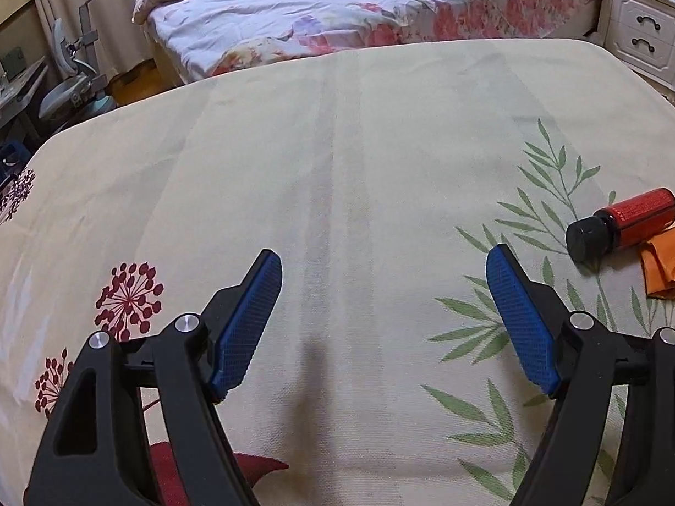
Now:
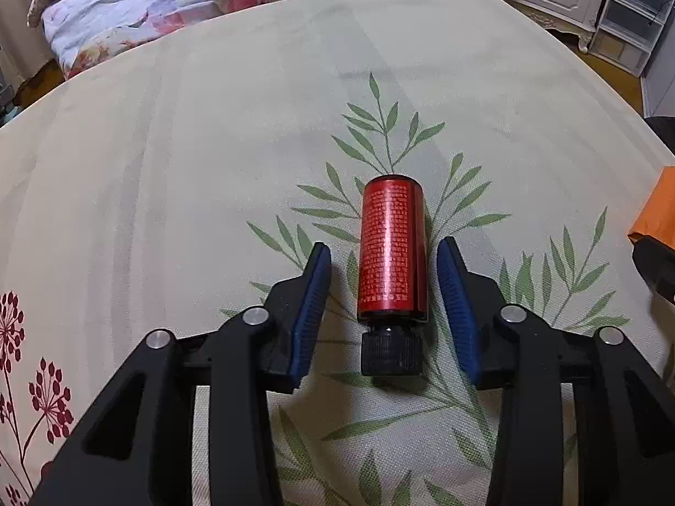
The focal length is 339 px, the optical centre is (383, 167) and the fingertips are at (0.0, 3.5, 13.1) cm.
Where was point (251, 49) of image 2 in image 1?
[426, 82]
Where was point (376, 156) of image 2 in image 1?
[555, 186]
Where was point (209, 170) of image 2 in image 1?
[410, 181]
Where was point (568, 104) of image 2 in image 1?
out of view
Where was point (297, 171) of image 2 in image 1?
[494, 191]
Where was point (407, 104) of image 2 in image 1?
[571, 148]
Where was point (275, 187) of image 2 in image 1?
[476, 201]
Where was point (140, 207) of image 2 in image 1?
[337, 206]
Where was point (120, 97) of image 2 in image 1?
[287, 102]
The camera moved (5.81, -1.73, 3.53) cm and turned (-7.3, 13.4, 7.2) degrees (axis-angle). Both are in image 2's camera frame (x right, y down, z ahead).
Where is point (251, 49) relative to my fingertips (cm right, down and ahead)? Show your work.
Match in image 1: (426, 82)
Lens distortion: too large to triangulate
Depth: about 22.3 cm
Right of the camera: about -9.6 cm
Down from the camera: about -8.7 cm
Offset = (right, down, depth) - fingertips = (-9.6, -8.7, 22.3) - (0.0, 3.5, 13.1) = (-9.6, -12.2, 9.2) cm
Would the fingertips close on that exact spot? no
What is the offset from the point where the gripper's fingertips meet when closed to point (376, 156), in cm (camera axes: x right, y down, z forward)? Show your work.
Match in image 1: (555, 186)
Lens distortion: too large to triangulate
Depth: about 16.1 cm
Right of the camera = (x - centre x) * depth / focal length = (376 - 383) * 16.1 / 339 = -0.3 cm
Down from the camera = (y - centre y) * depth / focal length = (156 - 167) * 16.1 / 339 = -0.5 cm
Offset = (right, down, depth) - fingertips = (-0.3, -0.5, 16.1) - (0.0, 3.5, 13.1) = (-0.3, -4.0, 3.0) cm
Would the fingertips close on that exact spot? no
